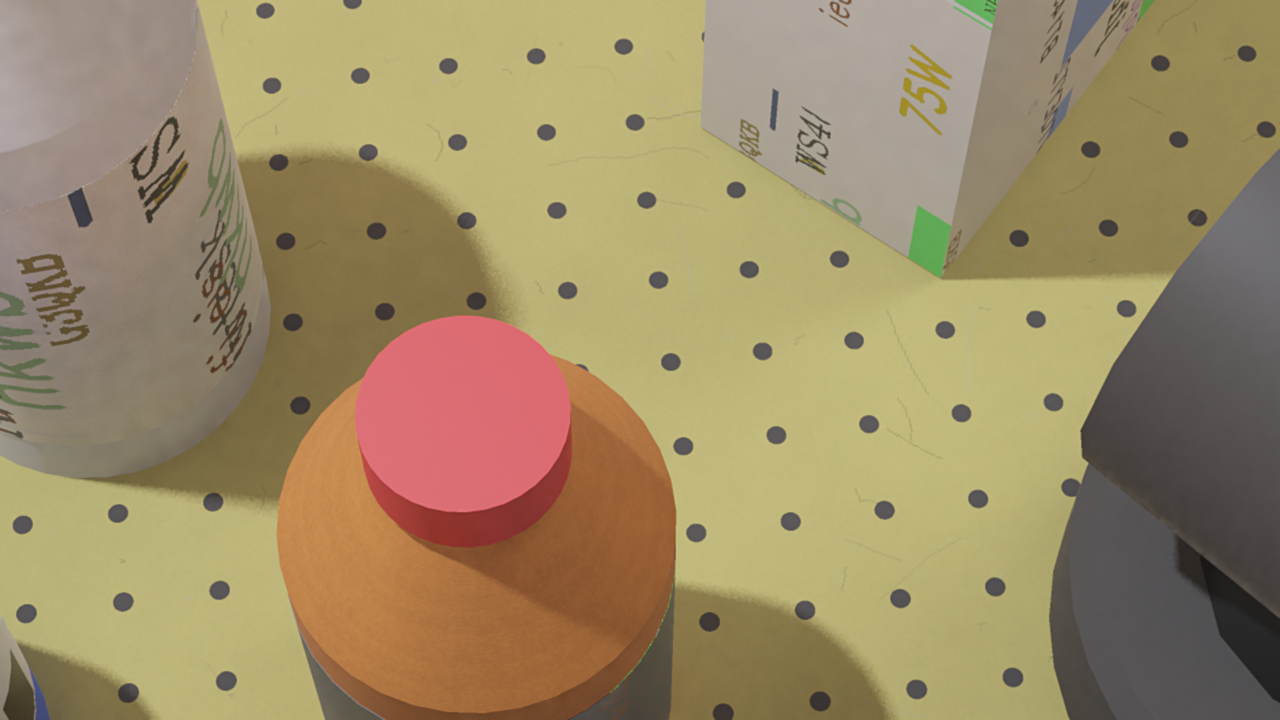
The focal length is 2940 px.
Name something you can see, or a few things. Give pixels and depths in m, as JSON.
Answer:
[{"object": "bottle", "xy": [481, 538], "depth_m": 0.412}]

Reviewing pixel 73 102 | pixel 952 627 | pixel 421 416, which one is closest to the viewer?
pixel 421 416

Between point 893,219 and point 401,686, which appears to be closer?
point 401,686

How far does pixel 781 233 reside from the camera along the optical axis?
57.0 centimetres

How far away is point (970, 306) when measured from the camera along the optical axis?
1.849 feet

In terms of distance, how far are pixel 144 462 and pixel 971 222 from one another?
162mm

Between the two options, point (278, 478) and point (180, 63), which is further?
point (278, 478)

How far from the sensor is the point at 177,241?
0.49 meters

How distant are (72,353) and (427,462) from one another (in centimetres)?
11.7

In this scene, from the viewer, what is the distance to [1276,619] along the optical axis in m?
0.47

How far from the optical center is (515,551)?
1.376ft

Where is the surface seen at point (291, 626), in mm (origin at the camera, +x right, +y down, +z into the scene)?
(-63, 48, 535)

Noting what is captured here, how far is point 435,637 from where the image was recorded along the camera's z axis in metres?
0.43

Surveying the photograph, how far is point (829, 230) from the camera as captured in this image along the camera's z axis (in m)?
0.57

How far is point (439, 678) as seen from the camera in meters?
0.43

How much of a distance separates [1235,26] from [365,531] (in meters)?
0.25

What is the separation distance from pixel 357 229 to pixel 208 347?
0.179 ft

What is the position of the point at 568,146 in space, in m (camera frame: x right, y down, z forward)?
(-0.014, -0.042, 0.579)
